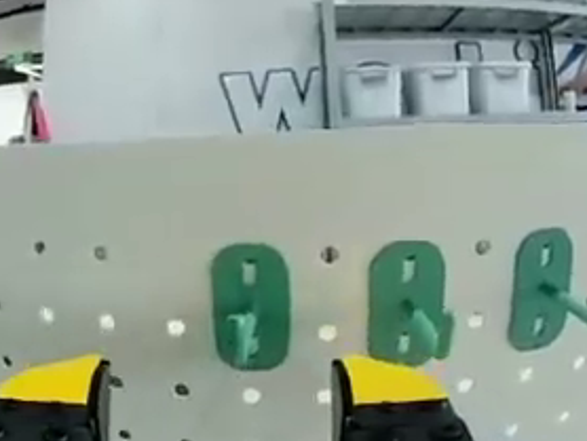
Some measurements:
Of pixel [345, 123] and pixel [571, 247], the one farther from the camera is pixel [345, 123].
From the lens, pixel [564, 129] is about 5.2 in away.
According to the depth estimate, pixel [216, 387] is 5.9 in from the camera.
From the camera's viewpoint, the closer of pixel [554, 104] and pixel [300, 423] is pixel [300, 423].
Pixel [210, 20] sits 95.1 in from the camera.
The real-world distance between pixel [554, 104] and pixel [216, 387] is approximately 116.2 in.
